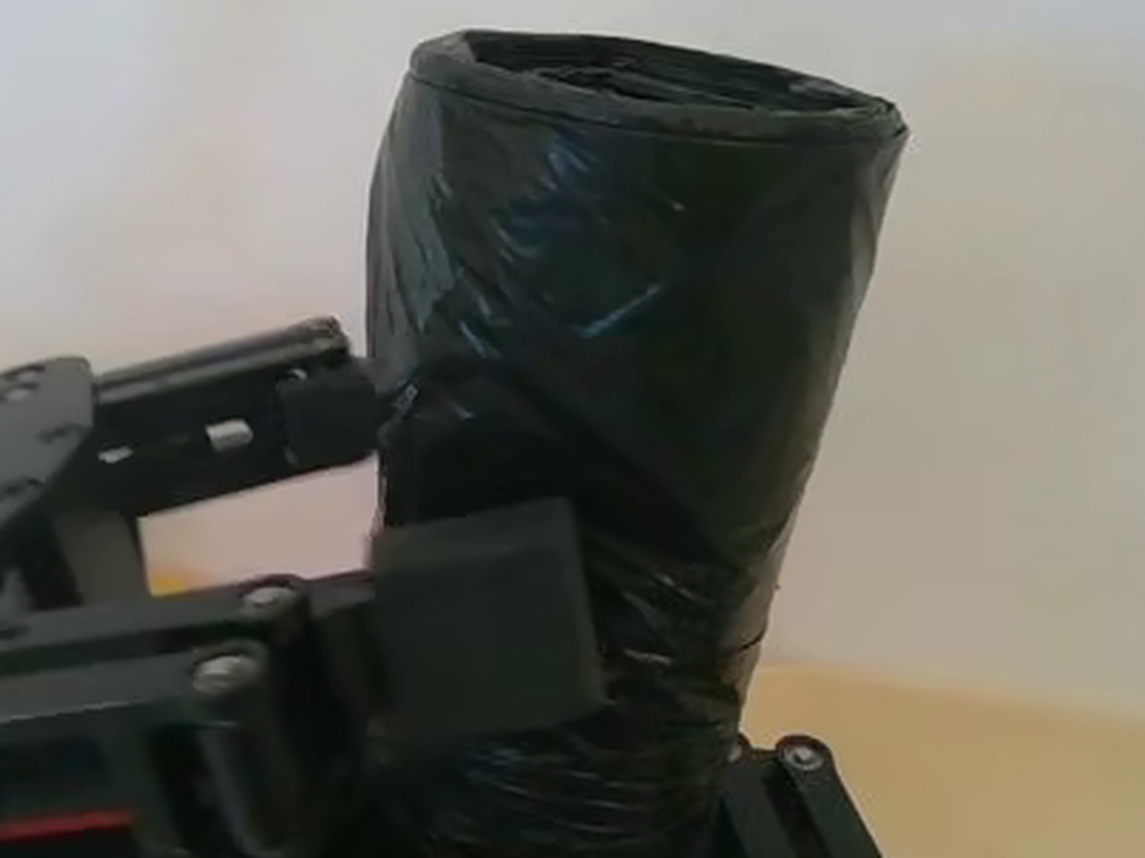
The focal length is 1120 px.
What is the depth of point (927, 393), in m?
0.301
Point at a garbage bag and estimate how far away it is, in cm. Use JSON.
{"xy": [620, 257], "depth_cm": 8.9}
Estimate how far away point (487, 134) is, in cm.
9.0
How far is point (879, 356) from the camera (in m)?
0.302
